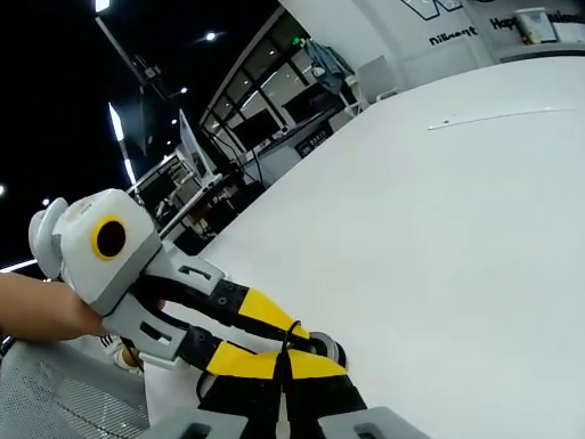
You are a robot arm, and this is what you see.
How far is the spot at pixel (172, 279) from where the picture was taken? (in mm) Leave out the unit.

150

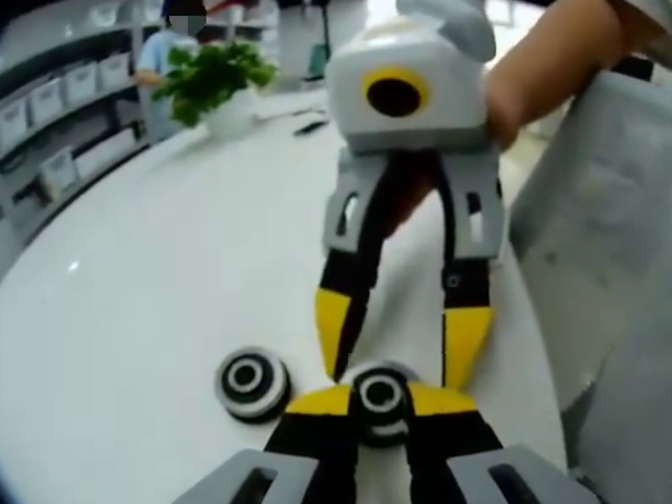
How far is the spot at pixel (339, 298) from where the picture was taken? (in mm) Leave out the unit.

140

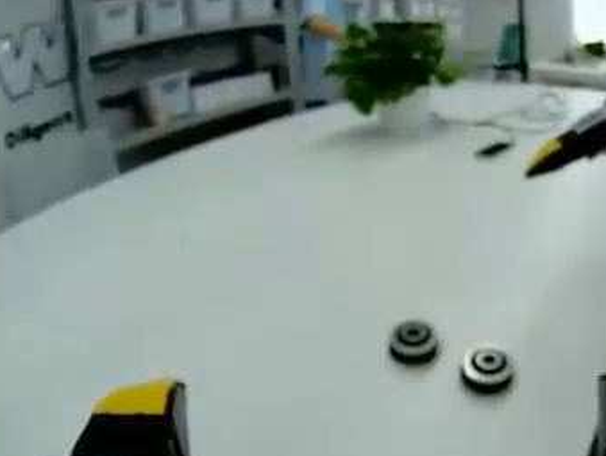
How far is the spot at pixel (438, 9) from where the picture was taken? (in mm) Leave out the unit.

3677

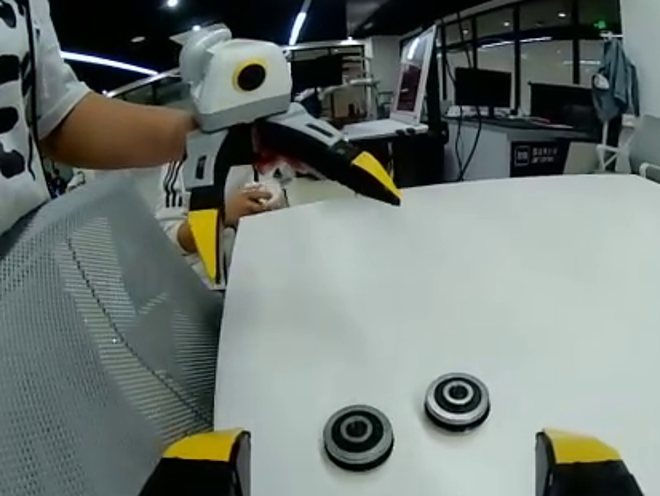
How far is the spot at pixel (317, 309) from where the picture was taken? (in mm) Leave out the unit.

331

